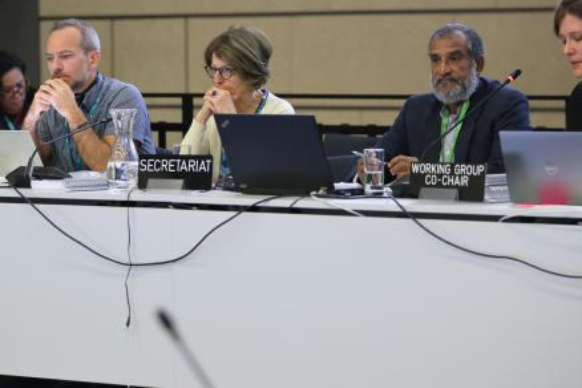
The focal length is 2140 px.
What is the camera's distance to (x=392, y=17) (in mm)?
12879

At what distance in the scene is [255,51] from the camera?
263 inches

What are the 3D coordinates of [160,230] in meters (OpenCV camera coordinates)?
(-0.35, 0.10, 5.74)

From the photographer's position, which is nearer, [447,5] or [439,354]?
[439,354]

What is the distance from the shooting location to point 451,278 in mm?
5209

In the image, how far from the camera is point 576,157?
201 inches

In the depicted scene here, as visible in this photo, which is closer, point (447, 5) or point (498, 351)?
point (498, 351)

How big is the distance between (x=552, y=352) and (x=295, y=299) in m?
0.74

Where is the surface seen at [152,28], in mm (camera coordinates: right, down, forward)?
(-905, -1078, 13896)

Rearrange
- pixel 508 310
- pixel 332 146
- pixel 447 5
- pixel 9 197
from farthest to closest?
pixel 447 5, pixel 332 146, pixel 9 197, pixel 508 310

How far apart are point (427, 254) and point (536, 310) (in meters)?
0.33

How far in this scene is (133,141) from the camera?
262 inches

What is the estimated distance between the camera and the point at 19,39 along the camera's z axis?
47.6 feet

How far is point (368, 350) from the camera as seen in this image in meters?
5.36

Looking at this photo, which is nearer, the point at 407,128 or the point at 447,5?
the point at 407,128

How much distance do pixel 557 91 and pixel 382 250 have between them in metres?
7.03

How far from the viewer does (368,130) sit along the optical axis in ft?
39.1

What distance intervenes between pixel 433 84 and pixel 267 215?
1.23m

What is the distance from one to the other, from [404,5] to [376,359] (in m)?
7.61

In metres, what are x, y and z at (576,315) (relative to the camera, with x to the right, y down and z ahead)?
(0.67, 0.28, 5.02)

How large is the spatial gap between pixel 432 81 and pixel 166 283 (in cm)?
129

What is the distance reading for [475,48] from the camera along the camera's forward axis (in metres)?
6.55

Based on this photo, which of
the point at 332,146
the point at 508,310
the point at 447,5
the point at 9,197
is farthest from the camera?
the point at 447,5
